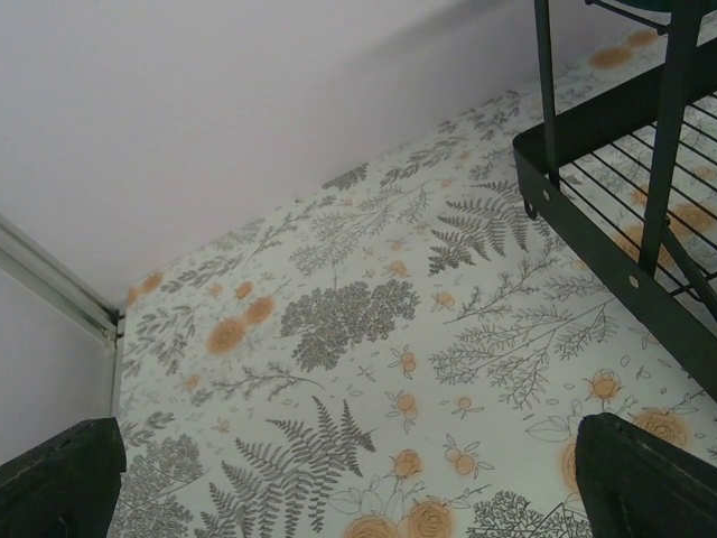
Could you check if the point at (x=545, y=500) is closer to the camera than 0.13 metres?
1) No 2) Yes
1

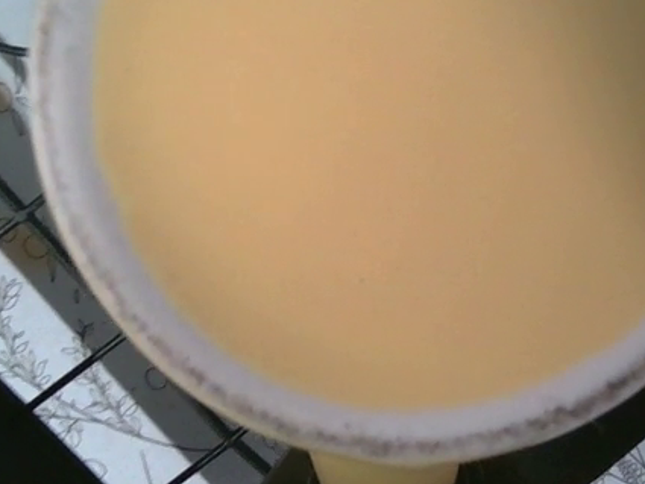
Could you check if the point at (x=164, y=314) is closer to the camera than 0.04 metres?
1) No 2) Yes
1

